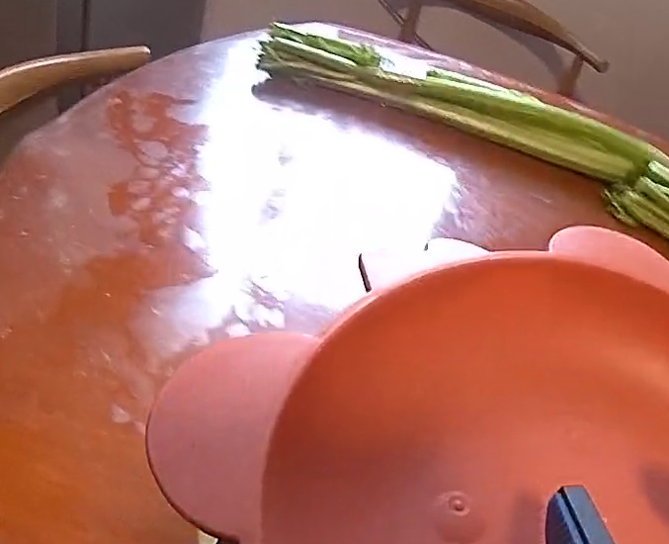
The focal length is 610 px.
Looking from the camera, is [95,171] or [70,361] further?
[95,171]

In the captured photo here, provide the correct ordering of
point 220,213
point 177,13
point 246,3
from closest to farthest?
point 220,213 < point 177,13 < point 246,3

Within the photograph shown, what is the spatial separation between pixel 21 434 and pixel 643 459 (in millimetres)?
246

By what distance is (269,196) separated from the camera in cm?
40.9

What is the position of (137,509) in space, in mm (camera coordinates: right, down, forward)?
(-84, 94, 227)

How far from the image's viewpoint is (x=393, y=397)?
0.132 metres

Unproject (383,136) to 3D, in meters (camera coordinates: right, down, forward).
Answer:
(0.040, -0.115, 0.507)

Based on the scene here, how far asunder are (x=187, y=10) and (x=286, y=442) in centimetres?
128.2

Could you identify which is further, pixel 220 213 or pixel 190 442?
pixel 220 213

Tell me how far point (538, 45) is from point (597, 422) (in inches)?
52.32

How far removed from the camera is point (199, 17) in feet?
4.256

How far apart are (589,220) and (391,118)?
0.652ft

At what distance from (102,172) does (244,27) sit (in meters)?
1.092

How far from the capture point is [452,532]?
12.3cm

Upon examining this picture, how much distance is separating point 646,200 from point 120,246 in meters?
0.442

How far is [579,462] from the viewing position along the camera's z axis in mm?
139

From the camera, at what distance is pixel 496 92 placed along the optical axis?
21.17 inches

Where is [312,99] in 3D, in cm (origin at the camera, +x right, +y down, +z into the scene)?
(-2.2, -15.6, 53.3)

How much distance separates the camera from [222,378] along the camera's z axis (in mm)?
118

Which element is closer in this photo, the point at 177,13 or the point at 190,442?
the point at 190,442

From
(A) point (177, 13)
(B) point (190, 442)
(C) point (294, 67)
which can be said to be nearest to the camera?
(B) point (190, 442)

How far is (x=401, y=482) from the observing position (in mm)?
125

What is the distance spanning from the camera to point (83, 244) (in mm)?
337
